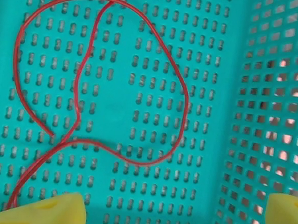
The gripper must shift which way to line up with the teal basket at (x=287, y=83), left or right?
right
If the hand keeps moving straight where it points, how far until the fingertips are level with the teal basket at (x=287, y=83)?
approximately 99 millimetres
